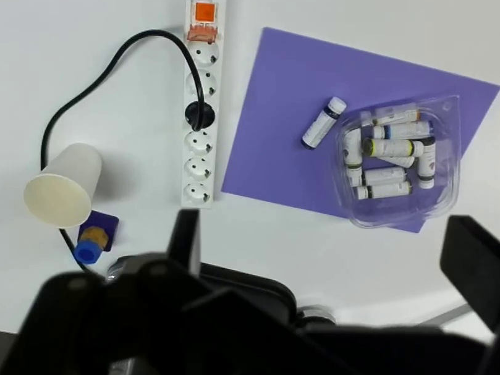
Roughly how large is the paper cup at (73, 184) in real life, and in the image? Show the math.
Actual span ~ 11.8 cm
Opposite edges: (38, 218), (101, 159)
Span in the image = sqrt((101 - 38)**2 + (218 - 159)**2) = 86 px
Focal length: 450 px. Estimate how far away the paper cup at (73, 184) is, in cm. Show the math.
Distance = focal length * actual span / span in the image = 450 * 11.8 / 86 = 61.7 cm
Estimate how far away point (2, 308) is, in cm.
85.9
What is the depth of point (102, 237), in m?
0.70
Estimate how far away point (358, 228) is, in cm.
74.1
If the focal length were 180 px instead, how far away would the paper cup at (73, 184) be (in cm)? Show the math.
Distance = focal length * actual span / span in the image = 180 * 11.8 / 86 = 24.7 cm
